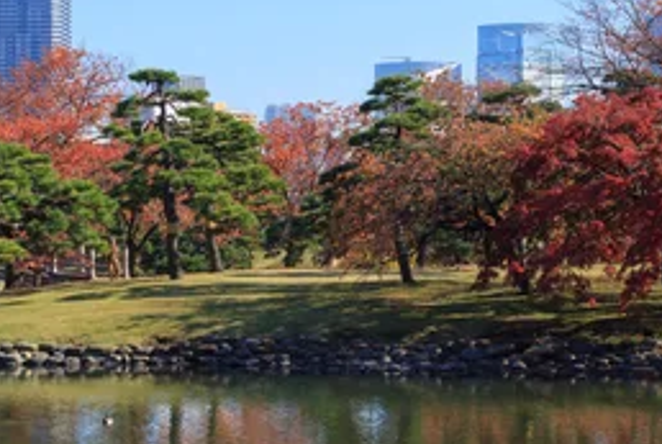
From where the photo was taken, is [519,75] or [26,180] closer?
[26,180]

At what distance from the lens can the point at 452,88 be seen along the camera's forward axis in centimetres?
5039

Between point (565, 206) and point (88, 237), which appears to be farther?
point (88, 237)

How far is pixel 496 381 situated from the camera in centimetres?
3456

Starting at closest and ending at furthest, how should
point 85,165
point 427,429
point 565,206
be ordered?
point 427,429
point 565,206
point 85,165

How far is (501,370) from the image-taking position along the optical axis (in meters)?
35.5

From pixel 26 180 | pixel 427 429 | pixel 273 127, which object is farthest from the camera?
pixel 273 127

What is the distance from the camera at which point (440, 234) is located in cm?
4464

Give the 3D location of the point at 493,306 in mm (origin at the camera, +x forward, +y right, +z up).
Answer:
(39591, 4184, -2177)

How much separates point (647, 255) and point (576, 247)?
5.43 feet

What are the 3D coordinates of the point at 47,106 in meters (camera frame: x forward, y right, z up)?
(60.88, -11.01, 4.51)

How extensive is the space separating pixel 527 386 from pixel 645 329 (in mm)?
4422

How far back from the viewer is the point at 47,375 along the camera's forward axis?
36829 mm

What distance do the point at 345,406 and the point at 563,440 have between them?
241 inches

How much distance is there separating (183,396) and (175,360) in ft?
19.7

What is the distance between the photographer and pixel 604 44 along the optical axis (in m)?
43.6

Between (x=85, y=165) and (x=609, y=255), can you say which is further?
(x=85, y=165)

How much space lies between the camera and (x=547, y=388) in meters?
32.8

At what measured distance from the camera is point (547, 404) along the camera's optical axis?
30232 mm

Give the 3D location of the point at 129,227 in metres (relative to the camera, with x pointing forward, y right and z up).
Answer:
(53.21, -6.84, -0.17)

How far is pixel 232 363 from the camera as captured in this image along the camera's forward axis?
37.8 m

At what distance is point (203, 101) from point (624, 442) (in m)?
28.2

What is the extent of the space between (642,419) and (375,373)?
9634mm
